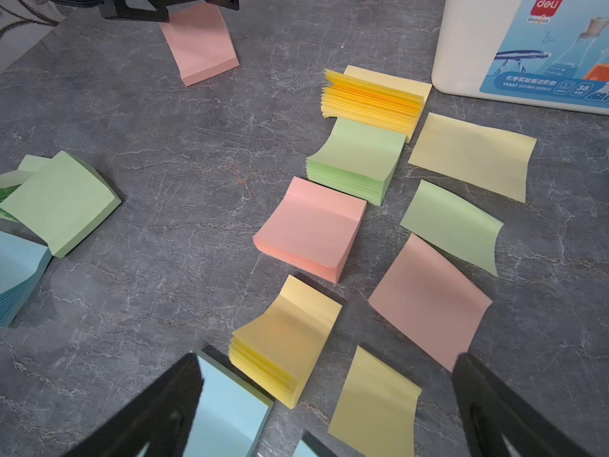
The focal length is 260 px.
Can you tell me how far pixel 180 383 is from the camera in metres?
0.090

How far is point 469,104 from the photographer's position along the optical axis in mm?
263

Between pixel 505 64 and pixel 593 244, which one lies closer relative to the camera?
pixel 593 244

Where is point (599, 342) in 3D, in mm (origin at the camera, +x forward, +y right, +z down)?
(172, 217, 78)

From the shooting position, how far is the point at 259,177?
0.288 m

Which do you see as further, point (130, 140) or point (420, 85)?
point (130, 140)

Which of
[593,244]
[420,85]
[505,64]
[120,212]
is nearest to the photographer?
[593,244]

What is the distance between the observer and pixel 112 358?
249 mm

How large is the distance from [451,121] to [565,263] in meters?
0.159

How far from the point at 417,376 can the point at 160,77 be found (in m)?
0.472

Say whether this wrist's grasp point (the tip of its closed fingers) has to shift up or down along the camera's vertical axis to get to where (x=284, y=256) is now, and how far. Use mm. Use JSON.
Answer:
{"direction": "up", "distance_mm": 27}

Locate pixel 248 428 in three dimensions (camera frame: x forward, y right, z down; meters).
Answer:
(0.194, -0.039, 0.134)

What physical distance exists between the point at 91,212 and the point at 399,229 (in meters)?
0.330

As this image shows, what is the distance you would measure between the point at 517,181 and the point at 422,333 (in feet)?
0.511

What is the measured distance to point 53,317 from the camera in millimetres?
279

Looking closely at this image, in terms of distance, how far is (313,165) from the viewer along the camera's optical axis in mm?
249

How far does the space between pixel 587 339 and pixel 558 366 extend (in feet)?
0.098

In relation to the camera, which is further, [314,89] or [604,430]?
[314,89]

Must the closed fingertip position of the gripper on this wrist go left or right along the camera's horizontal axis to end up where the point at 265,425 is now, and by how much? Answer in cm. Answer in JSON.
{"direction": "left", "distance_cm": 3.8}

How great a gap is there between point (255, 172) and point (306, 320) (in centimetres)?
16.1

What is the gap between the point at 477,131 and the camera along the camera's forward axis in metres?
0.246

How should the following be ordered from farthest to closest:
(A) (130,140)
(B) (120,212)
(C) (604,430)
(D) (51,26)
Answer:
(D) (51,26)
(A) (130,140)
(B) (120,212)
(C) (604,430)

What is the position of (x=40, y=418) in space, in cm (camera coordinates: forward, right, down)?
(24.3, -22.2, 15.0)

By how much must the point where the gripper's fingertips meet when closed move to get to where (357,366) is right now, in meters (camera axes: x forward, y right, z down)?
(0.103, 0.034, 0.052)

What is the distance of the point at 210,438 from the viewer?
7.72 inches

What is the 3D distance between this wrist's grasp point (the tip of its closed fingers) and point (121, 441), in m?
0.060

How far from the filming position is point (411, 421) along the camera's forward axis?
0.178 meters
